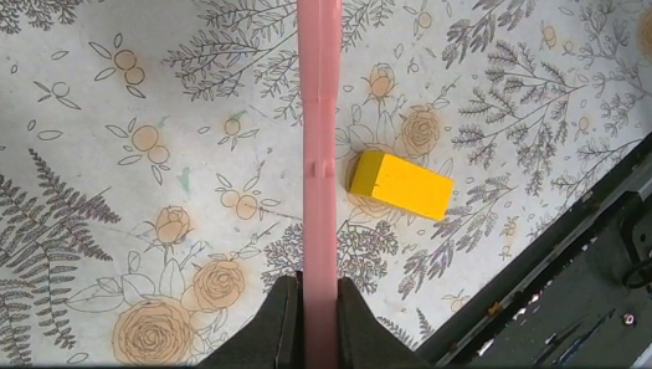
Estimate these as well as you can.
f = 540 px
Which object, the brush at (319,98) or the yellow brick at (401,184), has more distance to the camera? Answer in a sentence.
The more distant is the yellow brick.

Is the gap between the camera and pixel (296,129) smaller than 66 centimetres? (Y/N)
Y.

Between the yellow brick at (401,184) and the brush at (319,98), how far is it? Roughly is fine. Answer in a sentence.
I'd say 18 centimetres.

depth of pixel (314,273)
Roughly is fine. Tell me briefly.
12 centimetres from the camera.

